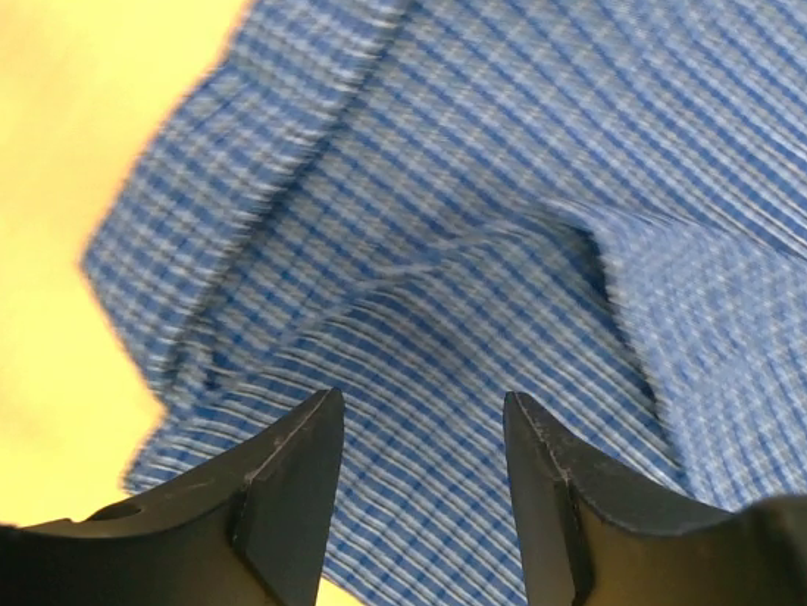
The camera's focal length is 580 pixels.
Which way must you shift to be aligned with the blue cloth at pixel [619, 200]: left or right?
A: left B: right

B: right

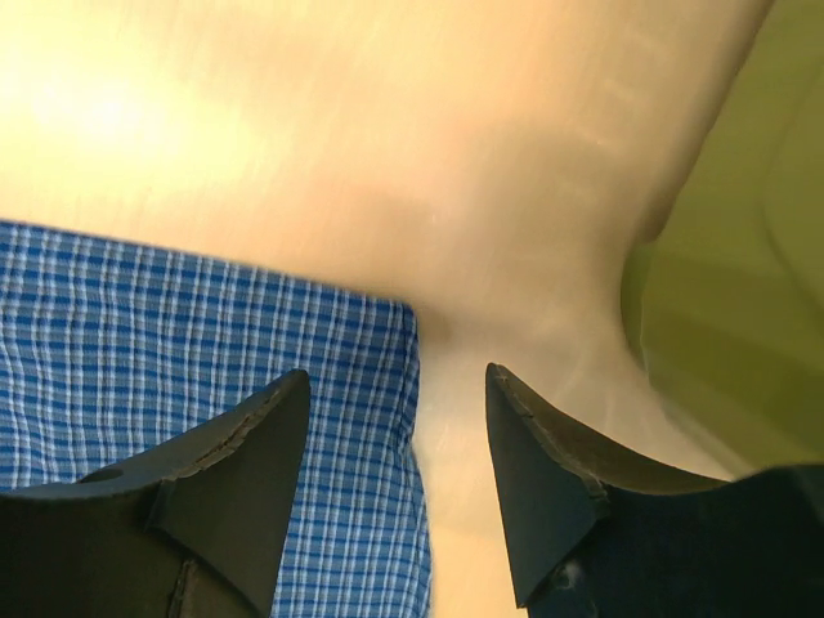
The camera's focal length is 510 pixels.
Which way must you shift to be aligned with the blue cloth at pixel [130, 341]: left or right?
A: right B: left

B: left

